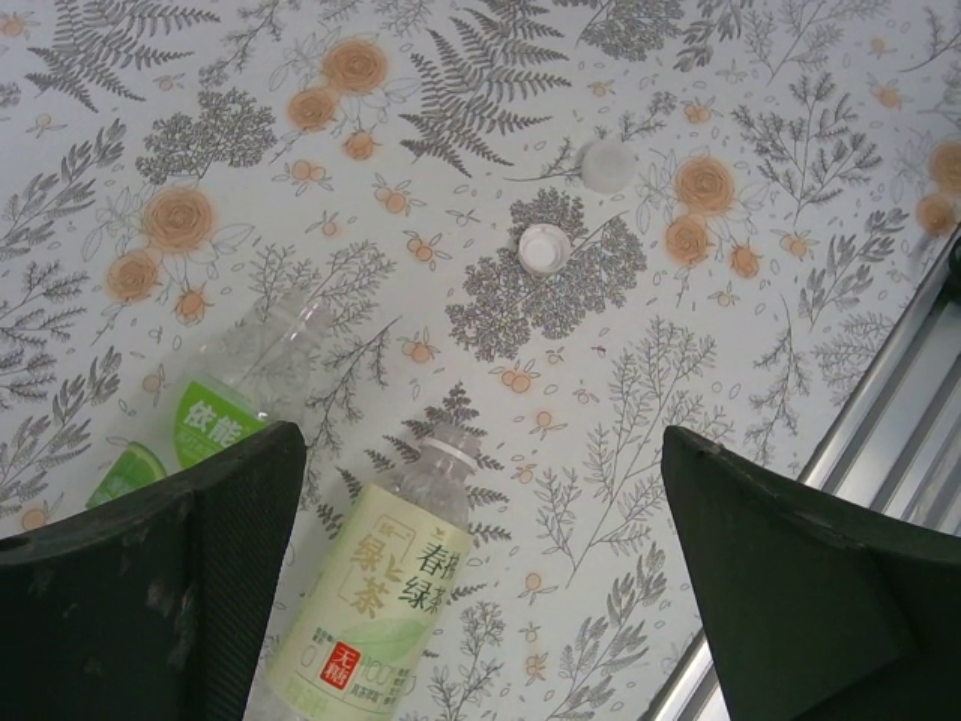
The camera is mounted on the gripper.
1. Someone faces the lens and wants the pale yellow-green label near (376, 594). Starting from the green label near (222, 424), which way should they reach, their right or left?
left
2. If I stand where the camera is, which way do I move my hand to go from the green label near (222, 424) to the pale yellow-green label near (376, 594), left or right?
right
